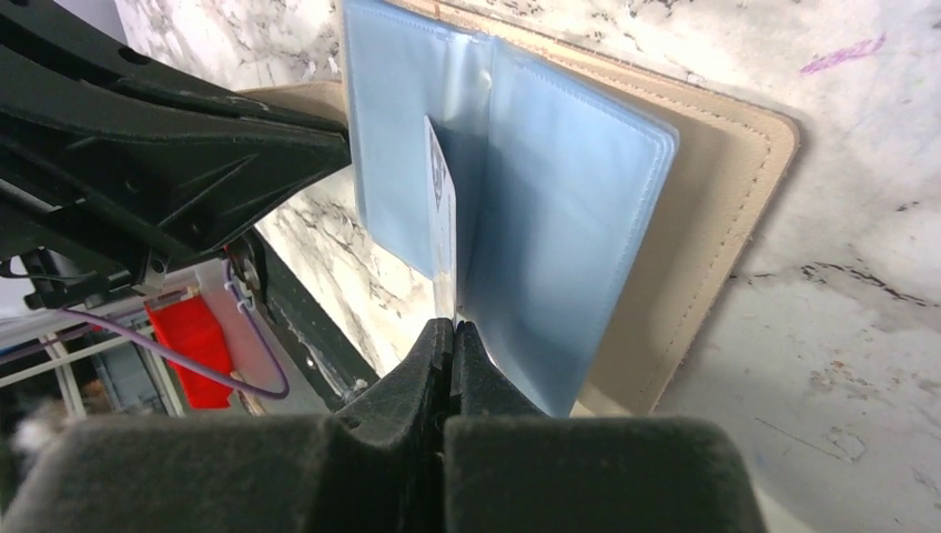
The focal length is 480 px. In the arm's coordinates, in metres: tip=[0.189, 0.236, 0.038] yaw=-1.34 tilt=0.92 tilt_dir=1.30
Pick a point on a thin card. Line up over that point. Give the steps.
Thin card: pixel (442, 208)
Going straight down, the gripper lands at: (519, 299)
Gap right in the picture ≈ -0.016 m
Gap up in the picture ≈ 0.033 m
Picture right, in the arm's axes = (cos(yaw), sin(yaw)) = (cos(-1.34), sin(-1.34)) = (0.229, -0.973)
Picture up, in the arm's axes = (-sin(yaw), cos(yaw)) = (0.973, 0.229)
Move = gap right × picture right + gap up × picture up = -0.016 × (0.229, -0.973) + 0.033 × (0.973, 0.229) = (0.028, 0.023) m
New position = tip + move = (0.189, 0.236) + (0.028, 0.023) = (0.217, 0.259) m
Length of the move = √(0.028² + 0.023²) = 0.036 m
Lined up to begin with (within 0.02 m)? 0.036 ≥ 0.02, so no
